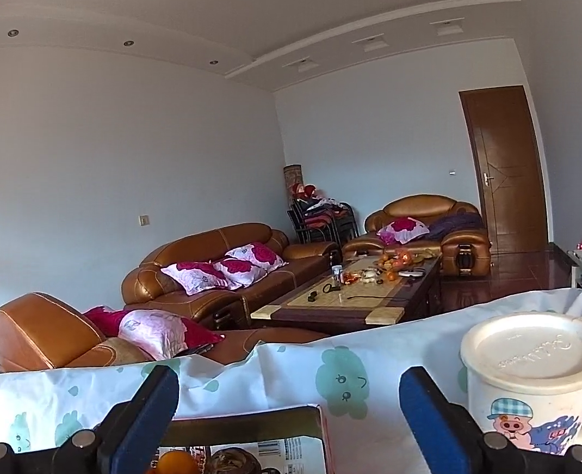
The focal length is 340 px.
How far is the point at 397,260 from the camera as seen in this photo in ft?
6.76

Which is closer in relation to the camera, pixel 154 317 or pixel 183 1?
pixel 154 317

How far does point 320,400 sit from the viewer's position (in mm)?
251

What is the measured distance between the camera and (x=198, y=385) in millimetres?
273

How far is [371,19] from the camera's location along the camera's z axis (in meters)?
3.09

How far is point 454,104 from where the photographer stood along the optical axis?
370.8 cm

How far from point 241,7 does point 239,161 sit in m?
1.93

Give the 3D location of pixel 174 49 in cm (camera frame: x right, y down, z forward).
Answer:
(-121.6, -204.9, 304.2)

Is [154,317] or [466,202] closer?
[154,317]

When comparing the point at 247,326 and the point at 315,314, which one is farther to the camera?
the point at 247,326

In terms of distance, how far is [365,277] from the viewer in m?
2.01

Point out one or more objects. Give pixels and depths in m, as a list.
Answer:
- pig cartoon (513, 426): 0.126 m

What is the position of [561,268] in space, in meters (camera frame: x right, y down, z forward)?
(2.959, 0.225, 2.773)

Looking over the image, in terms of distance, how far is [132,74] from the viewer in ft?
9.29

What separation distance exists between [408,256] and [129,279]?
7.054 feet

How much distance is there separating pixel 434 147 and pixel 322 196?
1687 mm

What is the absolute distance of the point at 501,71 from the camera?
3323mm

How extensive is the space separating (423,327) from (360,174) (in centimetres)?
431.2
